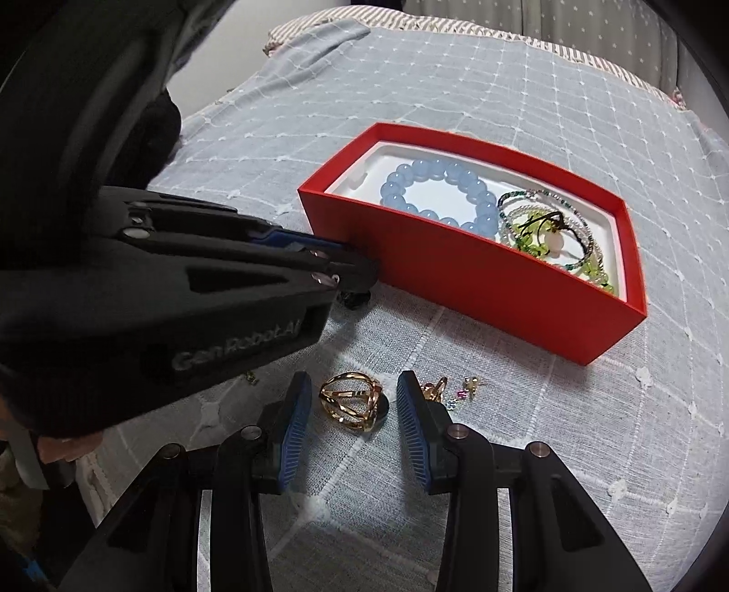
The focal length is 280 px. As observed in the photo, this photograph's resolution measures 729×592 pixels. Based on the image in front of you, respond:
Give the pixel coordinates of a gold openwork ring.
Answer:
(351,401)

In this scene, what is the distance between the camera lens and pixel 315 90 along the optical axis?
45.6 cm

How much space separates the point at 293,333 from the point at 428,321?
9.3 centimetres

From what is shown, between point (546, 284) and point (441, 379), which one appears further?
point (441, 379)

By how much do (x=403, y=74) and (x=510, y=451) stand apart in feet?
2.388

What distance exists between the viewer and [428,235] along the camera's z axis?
0.115m

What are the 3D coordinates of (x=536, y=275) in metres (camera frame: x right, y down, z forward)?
(0.073, -0.013, 0.096)

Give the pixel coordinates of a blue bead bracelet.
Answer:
[437,195]

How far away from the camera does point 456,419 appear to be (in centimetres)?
11.6

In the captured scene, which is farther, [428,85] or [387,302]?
[428,85]

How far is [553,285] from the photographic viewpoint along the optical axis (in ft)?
0.309

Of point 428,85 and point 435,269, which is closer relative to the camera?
point 435,269

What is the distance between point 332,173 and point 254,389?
0.128 metres

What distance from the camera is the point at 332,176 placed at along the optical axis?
0.152 m

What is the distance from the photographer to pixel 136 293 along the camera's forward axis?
0.121 ft

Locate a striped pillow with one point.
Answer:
(455, 22)

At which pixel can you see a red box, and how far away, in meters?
(455,269), 0.123 meters

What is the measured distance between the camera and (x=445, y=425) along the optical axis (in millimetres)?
80

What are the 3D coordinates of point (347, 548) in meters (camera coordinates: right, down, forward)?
(-0.004, 0.104, 0.088)

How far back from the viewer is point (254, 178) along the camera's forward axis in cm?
25.4

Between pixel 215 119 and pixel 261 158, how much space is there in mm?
346
